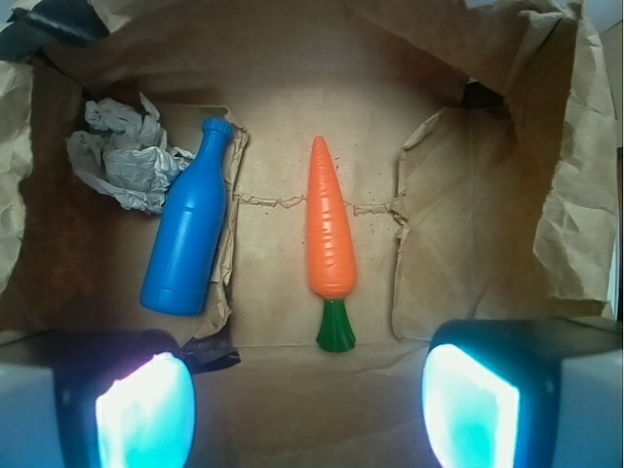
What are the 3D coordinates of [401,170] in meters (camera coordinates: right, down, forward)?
(0.065, -0.043, 0.200)

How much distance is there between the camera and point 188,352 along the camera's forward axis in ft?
0.624

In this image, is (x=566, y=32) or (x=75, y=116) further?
(x=75, y=116)

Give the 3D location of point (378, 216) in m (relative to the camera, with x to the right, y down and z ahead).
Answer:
(0.054, -0.014, 0.212)

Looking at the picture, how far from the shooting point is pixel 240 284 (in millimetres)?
207

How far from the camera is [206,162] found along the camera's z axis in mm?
184

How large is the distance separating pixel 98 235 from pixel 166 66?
4.46 inches

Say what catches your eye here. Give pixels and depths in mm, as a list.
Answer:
- carrot (330,221): 192 mm
- grey paper wad (127,155): 165 mm
- brown paper bag (575,195): 107 mm
- blue bottle (187,225): 173 mm

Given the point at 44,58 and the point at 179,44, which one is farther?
the point at 179,44

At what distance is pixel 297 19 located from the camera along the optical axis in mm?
175

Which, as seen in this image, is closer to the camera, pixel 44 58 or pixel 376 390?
pixel 44 58

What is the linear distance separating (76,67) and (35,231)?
8.8 cm

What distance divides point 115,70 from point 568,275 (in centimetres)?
24.0

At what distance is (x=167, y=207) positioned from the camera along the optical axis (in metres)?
0.176

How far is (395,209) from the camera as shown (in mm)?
205

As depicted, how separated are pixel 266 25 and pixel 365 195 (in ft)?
0.382

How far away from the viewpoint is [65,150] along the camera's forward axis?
0.166 meters

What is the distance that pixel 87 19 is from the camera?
10.1cm
